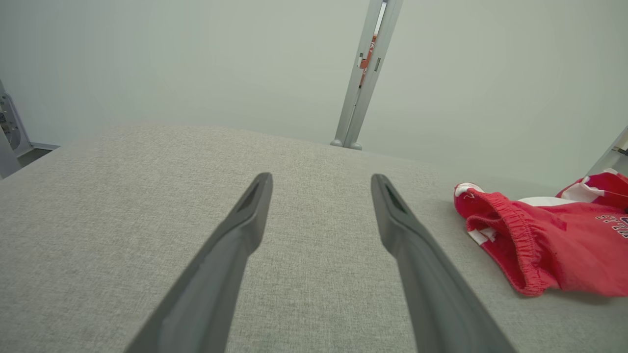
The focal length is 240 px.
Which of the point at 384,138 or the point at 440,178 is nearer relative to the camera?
the point at 440,178

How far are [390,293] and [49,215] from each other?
315mm

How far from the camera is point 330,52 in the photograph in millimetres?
637

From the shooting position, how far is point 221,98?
0.695 m

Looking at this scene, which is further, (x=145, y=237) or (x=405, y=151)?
(x=405, y=151)

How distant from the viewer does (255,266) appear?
20.1 cm

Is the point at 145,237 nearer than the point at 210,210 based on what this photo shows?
Yes

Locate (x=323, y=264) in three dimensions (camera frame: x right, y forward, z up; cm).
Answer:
(0.7, 21.5, -8.7)

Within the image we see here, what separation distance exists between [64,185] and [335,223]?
0.292 metres

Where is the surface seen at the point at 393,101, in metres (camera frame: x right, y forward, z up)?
(0.233, 0.712, 0.198)

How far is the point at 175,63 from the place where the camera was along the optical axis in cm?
63.8

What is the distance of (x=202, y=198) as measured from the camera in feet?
0.836

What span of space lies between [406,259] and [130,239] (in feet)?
0.755

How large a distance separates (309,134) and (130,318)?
0.653 meters

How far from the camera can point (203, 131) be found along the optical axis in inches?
15.75

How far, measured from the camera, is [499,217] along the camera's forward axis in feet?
0.844

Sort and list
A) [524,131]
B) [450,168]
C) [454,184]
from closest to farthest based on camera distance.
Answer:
1. [454,184]
2. [450,168]
3. [524,131]

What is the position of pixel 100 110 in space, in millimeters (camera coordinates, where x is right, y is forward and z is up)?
(-645, 694, 174)

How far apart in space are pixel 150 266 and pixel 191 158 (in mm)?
165

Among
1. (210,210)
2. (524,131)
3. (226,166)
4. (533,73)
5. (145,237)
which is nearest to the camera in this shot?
(145,237)

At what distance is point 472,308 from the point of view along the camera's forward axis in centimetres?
5.5

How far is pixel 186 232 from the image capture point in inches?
8.55

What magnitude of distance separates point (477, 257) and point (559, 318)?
3.35 inches
